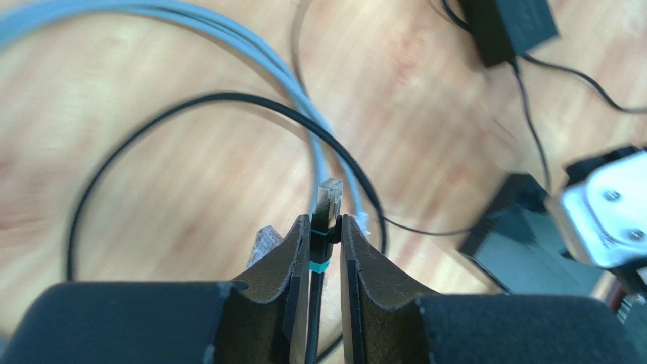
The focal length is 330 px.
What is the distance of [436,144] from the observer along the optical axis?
1.012 ft

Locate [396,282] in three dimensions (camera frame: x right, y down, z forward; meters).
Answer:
(0.016, 0.023, 0.077)

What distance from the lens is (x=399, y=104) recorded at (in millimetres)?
295

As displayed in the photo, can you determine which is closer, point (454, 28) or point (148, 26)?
point (148, 26)

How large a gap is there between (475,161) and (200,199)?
0.840 feet

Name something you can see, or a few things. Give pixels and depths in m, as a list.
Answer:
- freed plug [329, 198]: 0.142 m

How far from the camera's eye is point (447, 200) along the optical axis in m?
0.316

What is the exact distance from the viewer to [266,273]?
0.270 ft

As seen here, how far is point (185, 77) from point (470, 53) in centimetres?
25.6

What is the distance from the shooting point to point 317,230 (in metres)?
0.138

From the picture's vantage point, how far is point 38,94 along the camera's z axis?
218mm

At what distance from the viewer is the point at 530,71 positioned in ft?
1.098

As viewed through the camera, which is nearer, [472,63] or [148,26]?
[148,26]

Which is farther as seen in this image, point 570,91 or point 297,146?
point 570,91

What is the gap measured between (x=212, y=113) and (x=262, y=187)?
68 millimetres

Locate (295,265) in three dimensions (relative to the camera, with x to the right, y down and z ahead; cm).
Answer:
(-0.9, 2.2, 8.9)

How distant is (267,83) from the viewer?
0.260m

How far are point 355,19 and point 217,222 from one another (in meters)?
0.203
